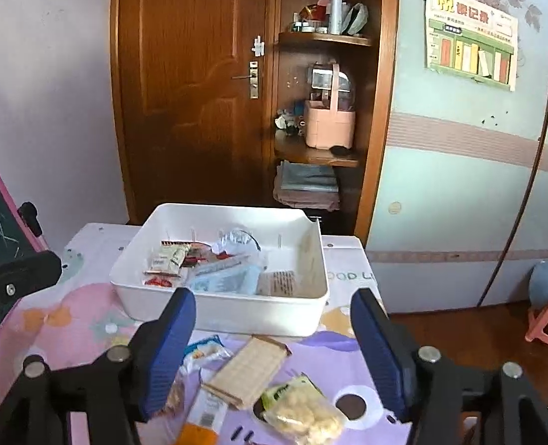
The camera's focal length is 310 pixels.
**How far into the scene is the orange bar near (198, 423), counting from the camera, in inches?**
Approx. 11.2 in

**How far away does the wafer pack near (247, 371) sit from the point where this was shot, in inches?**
Approx. 13.5 in

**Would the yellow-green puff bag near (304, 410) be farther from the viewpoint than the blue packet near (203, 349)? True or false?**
False

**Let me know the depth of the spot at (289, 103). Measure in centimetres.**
Approx. 146.1 cm

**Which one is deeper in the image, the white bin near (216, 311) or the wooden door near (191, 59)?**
The wooden door

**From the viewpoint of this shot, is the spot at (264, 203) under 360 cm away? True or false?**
True

